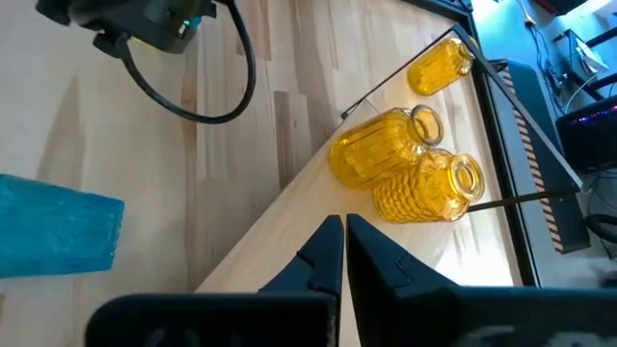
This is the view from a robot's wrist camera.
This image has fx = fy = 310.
From this photo, how wide is the yellow vase near 382,147? I need it in inches. A rough figure will do. about 2 inches
Report the longest visible dimension of the yellow vase near 382,147. I need it in inches. A rough figure will do. about 5 inches
Depth to the yellow vase near 382,147, please. I need it in inches. A rough figure will do. about 11 inches
